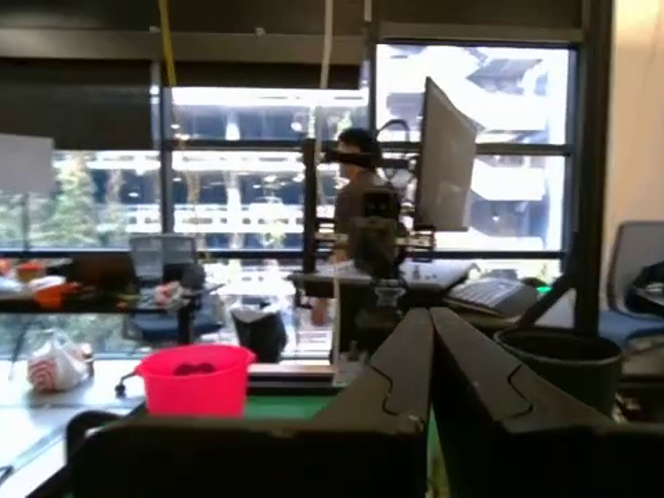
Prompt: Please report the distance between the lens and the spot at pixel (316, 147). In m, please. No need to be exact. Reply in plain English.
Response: Around 1.3 m.

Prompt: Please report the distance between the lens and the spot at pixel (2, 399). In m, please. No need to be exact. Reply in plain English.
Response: Around 2.9 m.

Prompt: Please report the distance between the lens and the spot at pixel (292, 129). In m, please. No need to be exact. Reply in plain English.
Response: Around 3.4 m.

